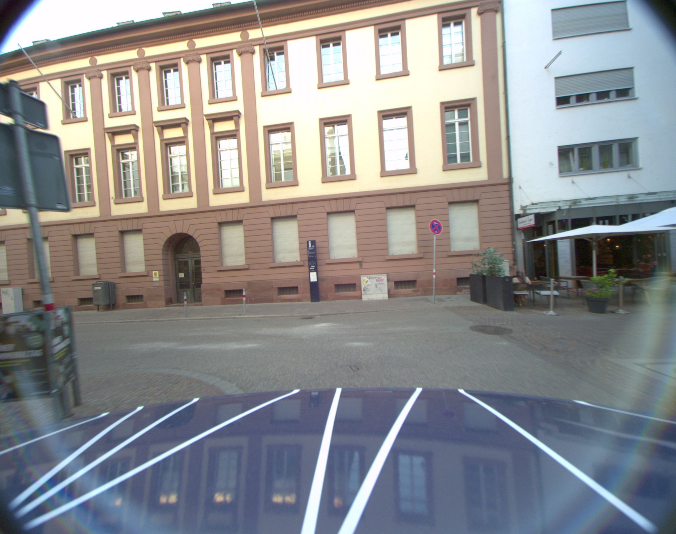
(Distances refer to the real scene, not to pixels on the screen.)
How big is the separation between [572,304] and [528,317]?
9.05 feet

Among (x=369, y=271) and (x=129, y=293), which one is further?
(x=129, y=293)

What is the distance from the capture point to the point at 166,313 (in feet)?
36.1

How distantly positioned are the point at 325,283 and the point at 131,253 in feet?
33.8

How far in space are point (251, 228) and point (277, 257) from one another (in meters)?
1.83

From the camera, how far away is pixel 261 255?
1128cm

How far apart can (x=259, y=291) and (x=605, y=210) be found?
15.2 m

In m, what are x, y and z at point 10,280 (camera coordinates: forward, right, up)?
(12.87, -17.86, -0.58)

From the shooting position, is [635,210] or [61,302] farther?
[61,302]

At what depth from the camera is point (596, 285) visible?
621 cm

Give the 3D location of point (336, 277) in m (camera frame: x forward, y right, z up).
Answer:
(10.93, -0.14, -0.36)

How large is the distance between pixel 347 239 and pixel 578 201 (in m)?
9.64

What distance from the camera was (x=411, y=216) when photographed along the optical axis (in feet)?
35.2

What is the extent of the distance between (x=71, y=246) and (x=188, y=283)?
18.9 ft

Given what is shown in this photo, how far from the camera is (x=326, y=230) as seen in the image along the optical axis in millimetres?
10909

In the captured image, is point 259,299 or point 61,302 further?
point 61,302

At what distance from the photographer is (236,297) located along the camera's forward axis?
11.7 meters

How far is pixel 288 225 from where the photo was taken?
37.2 feet

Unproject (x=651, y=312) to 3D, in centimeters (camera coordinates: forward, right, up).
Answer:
(627, 826, -114)

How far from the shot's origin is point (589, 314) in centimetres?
650

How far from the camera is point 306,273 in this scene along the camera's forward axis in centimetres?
1109
